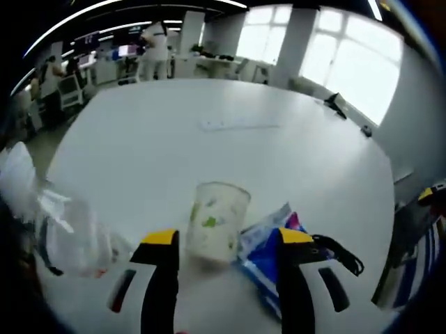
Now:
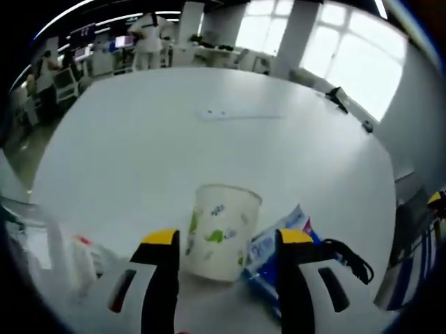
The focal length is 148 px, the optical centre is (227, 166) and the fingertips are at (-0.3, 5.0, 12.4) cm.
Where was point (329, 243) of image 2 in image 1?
[317, 239]
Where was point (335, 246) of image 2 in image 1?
[325, 243]
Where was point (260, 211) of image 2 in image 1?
[249, 206]
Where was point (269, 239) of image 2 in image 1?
[258, 231]
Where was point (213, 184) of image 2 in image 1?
[210, 181]
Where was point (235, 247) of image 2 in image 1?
[226, 232]
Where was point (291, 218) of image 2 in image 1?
[280, 215]
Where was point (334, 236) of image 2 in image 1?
[326, 233]
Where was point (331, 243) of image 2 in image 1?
[319, 239]
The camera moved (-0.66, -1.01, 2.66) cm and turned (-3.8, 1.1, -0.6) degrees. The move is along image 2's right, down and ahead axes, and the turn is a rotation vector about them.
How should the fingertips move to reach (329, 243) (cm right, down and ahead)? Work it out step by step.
Same point in image 1: (317, 239)
Lens distortion: too large to triangulate
Depth by eye ≈ 15.3 cm
Right of the camera ≈ 14.5 cm
Down from the camera ≈ 11.0 cm
From the fingertips = (right, down, depth) - fingertips = (14.5, 11.0, 15.3) - (-0.3, 5.0, 12.4) = (14.8, 6.0, 2.9) cm
Between the fingers? no
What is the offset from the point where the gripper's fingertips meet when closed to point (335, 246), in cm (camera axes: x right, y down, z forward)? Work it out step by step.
Same point in image 1: (325, 243)
Lens distortion: too large to triangulate
Depth by eye ≈ 15.2 cm
Right of the camera ≈ 16.0 cm
Down from the camera ≈ 11.9 cm
From the fingertips = (right, down, depth) - fingertips = (16.0, 11.9, 15.2) - (-0.3, 5.0, 12.4) = (16.3, 6.9, 2.8) cm
Between the fingers? no
